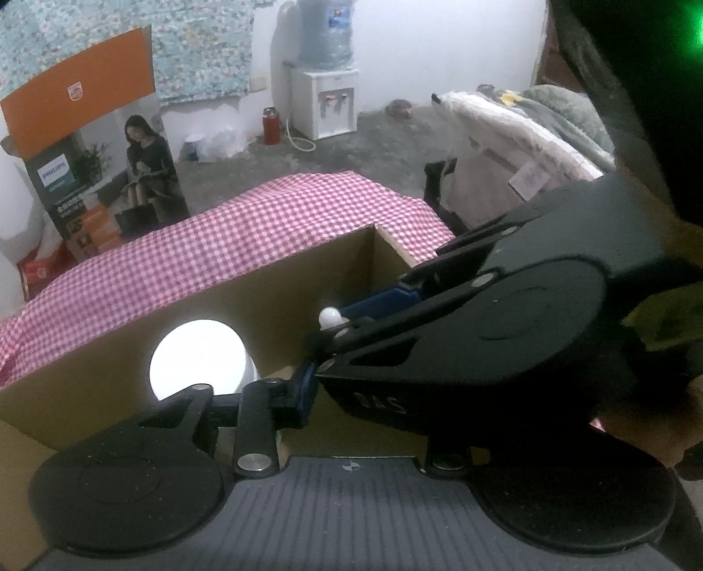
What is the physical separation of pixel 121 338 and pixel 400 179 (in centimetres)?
127.0

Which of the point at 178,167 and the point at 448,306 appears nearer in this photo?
the point at 448,306

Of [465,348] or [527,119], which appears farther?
[527,119]

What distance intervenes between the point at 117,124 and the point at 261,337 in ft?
2.764

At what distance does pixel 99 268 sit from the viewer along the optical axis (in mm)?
275

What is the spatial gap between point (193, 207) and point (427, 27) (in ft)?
5.278

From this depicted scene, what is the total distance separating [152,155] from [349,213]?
75.3 centimetres

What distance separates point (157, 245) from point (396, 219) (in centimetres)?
26.0

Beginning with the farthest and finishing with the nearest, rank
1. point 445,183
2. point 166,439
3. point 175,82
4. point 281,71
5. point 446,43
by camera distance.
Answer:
point 446,43
point 281,71
point 175,82
point 445,183
point 166,439

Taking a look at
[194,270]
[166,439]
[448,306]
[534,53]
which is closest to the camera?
[166,439]

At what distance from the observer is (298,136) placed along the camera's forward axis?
4.838ft

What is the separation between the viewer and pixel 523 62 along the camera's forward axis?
1.901 m

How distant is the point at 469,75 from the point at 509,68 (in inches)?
18.95

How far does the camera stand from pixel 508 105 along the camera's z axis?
521mm

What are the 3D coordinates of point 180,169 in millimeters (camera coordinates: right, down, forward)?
(-791, -555, 1293)

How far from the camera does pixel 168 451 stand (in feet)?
0.189

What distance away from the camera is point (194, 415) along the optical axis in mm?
78

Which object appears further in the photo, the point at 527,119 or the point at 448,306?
the point at 527,119

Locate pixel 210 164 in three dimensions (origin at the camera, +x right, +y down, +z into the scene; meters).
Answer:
(-0.644, -0.570, 1.314)

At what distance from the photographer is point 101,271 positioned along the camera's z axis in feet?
0.897

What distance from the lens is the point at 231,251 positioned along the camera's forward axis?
316mm

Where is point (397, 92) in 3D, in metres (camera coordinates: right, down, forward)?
(0.264, -1.170, 1.689)

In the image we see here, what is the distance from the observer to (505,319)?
0.213 feet
